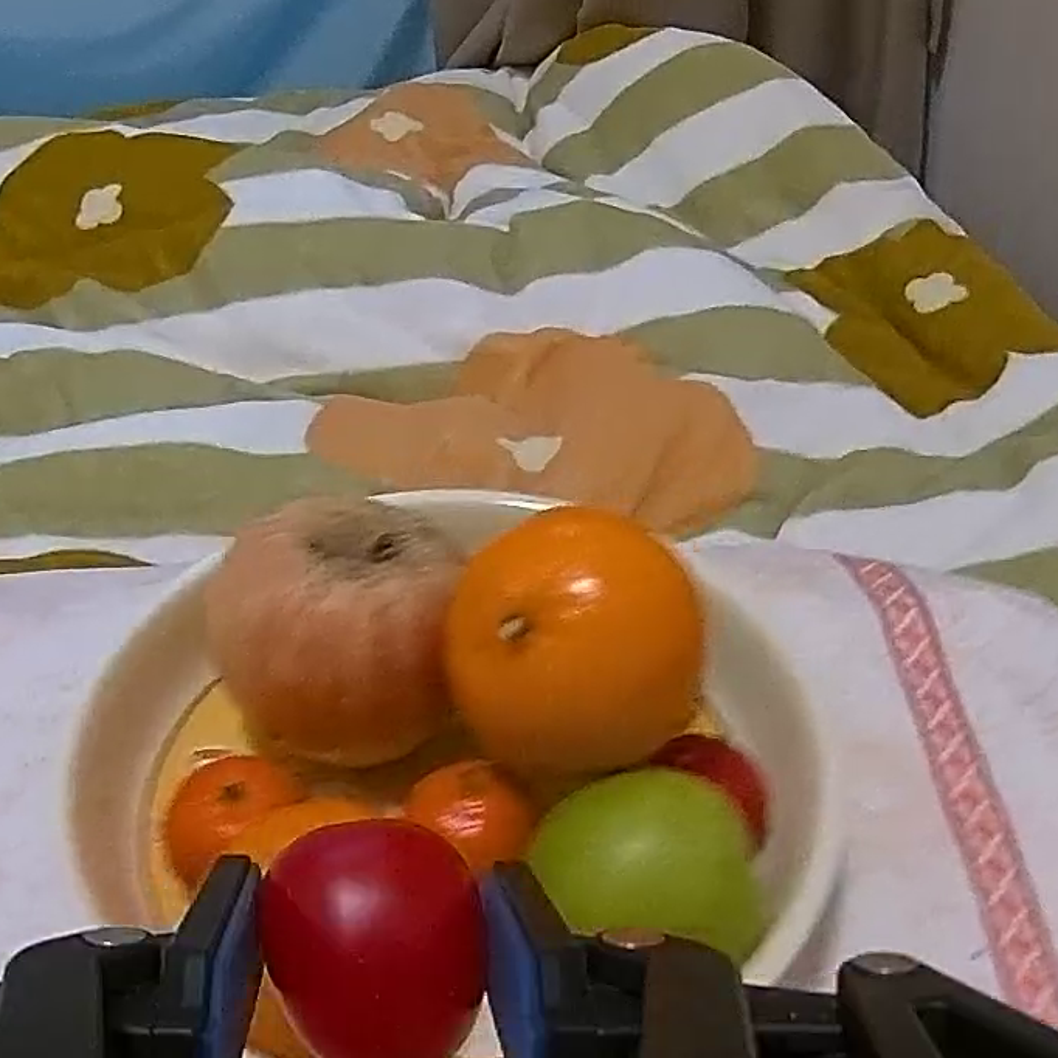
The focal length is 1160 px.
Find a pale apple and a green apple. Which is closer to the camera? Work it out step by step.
Pale apple: at (329, 627), depth ~ 27.5 cm
Green apple: at (639, 861), depth ~ 23.3 cm
Comparison: 23.3 < 27.5
Answer: green apple
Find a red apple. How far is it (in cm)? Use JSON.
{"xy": [374, 971], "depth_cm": 12.7}
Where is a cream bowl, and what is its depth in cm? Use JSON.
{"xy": [115, 745], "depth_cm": 30.8}
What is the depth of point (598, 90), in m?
1.06
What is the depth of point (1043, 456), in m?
0.63
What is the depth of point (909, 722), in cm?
31.9
